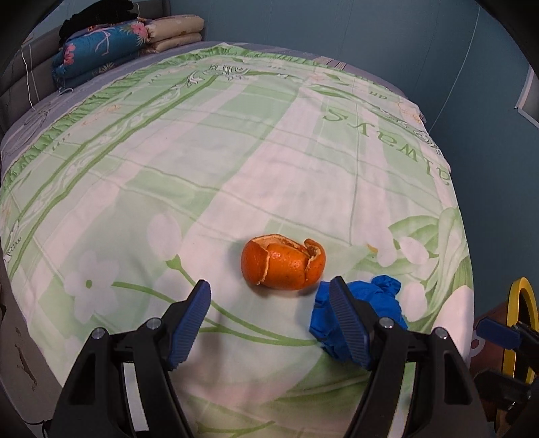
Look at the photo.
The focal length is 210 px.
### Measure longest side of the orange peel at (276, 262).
~6.2 centimetres

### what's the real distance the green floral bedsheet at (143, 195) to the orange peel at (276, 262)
~16.8 centimetres

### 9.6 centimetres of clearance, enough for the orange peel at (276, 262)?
yep

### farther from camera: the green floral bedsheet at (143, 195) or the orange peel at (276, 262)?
the green floral bedsheet

